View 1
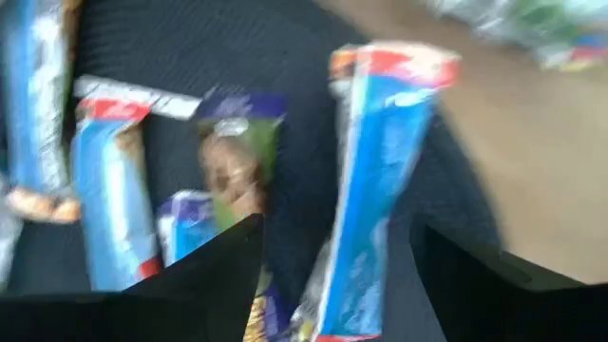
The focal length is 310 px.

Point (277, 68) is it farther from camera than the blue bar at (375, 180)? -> yes
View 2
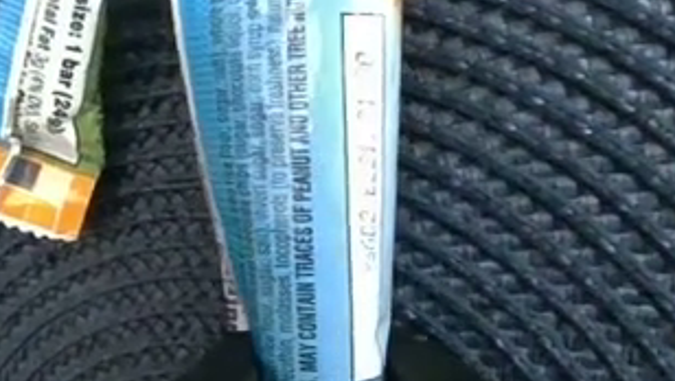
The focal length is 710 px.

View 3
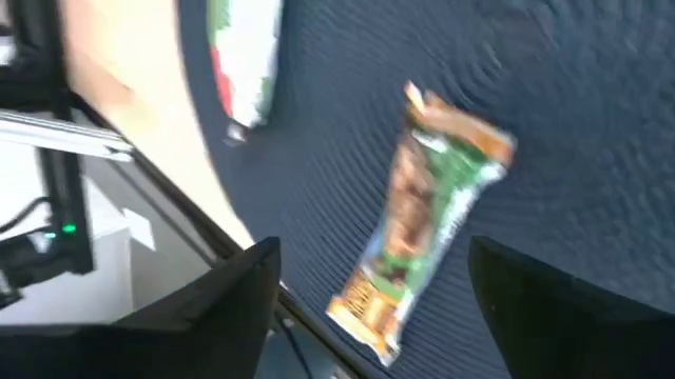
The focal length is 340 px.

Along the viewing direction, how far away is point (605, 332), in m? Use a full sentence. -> The depth at point (605, 332) is 0.056 m.
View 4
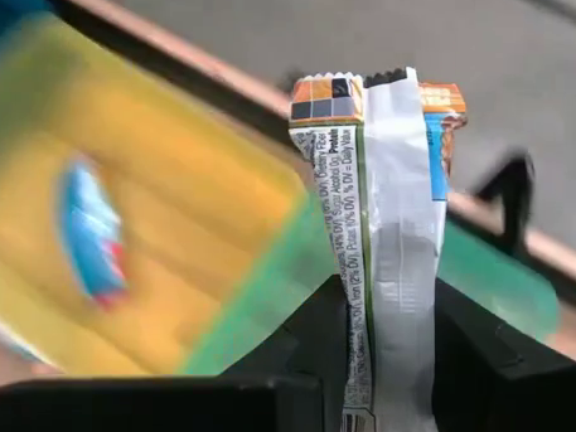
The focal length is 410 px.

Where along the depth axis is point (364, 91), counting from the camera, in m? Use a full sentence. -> The distance from the camera to point (364, 91) is 0.088 m.
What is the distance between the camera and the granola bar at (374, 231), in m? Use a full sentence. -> The granola bar at (374, 231) lies at roughly 0.081 m from the camera.
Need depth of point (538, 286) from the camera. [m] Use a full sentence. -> Relative to the camera, point (538, 286) sits at a depth of 0.246 m.
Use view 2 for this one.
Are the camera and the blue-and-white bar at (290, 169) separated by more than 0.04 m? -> yes
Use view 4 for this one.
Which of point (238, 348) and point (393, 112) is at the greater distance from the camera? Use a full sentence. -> Looking at point (238, 348) and point (393, 112), the one further back is point (238, 348).
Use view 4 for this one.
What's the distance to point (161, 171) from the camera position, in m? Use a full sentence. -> By my estimate, point (161, 171) is 0.365 m from the camera.
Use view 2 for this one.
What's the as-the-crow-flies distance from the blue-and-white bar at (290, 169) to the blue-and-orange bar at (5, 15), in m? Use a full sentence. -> The actual distance between the blue-and-white bar at (290, 169) and the blue-and-orange bar at (5, 15) is close to 0.052 m.
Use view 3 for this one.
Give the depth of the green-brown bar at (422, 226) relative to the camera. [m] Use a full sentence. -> The camera sees the green-brown bar at (422, 226) at a depth of 0.142 m.
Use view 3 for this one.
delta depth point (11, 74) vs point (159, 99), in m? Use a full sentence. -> Relative to point (159, 99), point (11, 74) is further back by 0.053 m.
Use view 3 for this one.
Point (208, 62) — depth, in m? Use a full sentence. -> Relative to the camera, point (208, 62) sits at a depth of 0.202 m.
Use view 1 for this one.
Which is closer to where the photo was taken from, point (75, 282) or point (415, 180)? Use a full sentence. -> From the camera's viewpoint, the closer of point (75, 282) and point (415, 180) is point (415, 180).
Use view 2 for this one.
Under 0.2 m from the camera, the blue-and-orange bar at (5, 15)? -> yes
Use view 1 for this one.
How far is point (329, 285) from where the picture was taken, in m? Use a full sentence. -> Looking through the camera, point (329, 285) is about 0.124 m away.
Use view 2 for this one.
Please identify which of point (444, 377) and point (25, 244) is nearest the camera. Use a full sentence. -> Comparing point (444, 377) and point (25, 244), the smaller distance from the camera belongs to point (444, 377).
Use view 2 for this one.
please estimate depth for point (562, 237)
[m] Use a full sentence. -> Point (562, 237) has a depth from the camera of 0.102 m.
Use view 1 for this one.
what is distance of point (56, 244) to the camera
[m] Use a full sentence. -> The range from the camera to point (56, 244) is 0.197 m.
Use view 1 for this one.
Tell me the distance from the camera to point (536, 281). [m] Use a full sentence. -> The camera's distance to point (536, 281) comes out to 0.059 m.
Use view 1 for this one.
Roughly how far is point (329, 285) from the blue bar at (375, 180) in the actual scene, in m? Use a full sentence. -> A straight line from point (329, 285) to the blue bar at (375, 180) would be 0.048 m long.
